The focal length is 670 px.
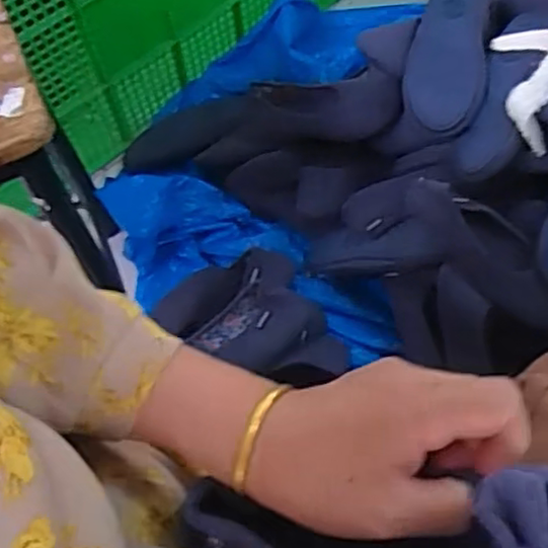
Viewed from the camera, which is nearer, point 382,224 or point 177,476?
point 177,476

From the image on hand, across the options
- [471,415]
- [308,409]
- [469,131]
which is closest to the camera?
[471,415]

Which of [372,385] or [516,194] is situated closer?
[372,385]

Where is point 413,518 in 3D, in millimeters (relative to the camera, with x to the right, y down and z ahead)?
(59, 103, 285)

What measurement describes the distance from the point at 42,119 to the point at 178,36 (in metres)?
0.628

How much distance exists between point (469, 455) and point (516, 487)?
0.164 ft

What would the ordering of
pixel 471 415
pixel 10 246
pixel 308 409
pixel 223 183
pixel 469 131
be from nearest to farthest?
pixel 471 415 < pixel 308 409 < pixel 10 246 < pixel 469 131 < pixel 223 183

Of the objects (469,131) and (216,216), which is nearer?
(469,131)

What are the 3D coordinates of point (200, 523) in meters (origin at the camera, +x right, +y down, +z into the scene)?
(-0.034, 0.115, 0.317)

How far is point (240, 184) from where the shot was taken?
1061mm

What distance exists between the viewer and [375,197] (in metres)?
0.937

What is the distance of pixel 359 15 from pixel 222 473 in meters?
1.193

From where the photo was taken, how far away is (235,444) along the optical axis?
1.057 ft

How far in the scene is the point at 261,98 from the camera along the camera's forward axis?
1030mm

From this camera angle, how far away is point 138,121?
1244mm

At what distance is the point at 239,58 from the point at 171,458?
964 millimetres

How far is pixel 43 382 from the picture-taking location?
0.326 m

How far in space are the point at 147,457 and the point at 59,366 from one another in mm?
97

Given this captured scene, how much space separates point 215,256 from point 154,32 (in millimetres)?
375

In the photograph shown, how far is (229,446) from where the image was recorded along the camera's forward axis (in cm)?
32.3

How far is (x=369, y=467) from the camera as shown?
281mm

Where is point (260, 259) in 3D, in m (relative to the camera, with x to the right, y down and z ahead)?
(-0.019, -0.021, 0.977)

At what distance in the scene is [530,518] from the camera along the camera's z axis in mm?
253
